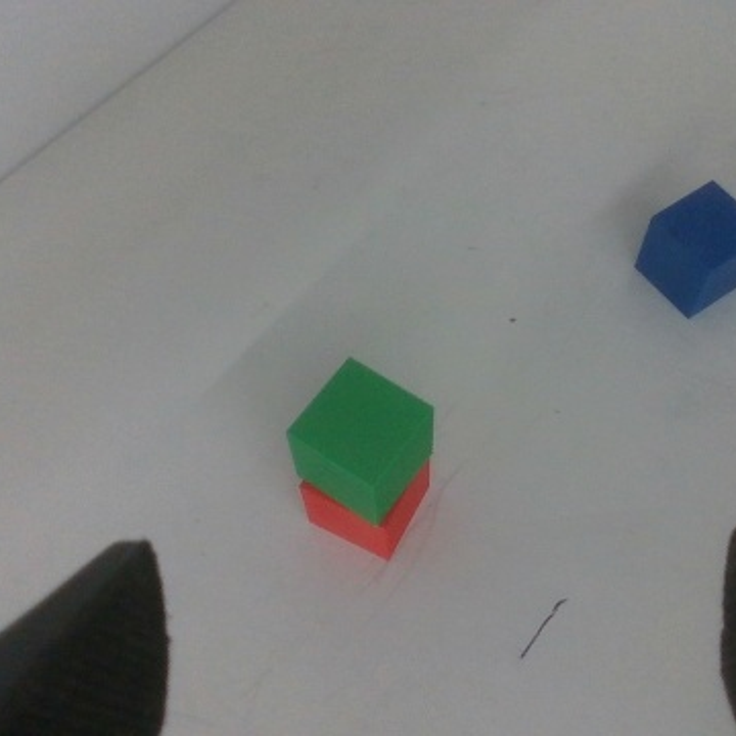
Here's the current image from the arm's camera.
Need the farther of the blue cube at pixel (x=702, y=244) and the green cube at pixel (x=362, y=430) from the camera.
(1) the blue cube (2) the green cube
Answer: (1) the blue cube
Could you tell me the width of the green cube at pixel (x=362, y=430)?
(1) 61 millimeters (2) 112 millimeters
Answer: (1) 61 millimeters
